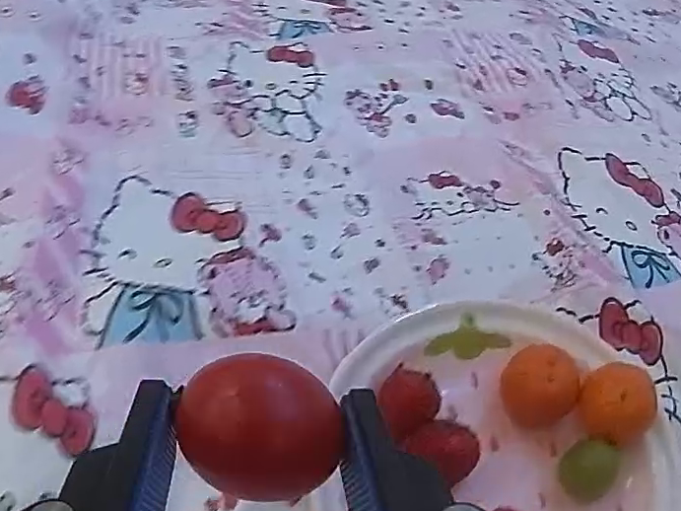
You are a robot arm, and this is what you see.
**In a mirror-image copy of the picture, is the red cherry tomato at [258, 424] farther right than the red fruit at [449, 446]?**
yes

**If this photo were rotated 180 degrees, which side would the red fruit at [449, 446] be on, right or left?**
left

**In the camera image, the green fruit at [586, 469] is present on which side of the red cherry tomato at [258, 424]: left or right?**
right

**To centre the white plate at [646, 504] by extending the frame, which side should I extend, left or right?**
right

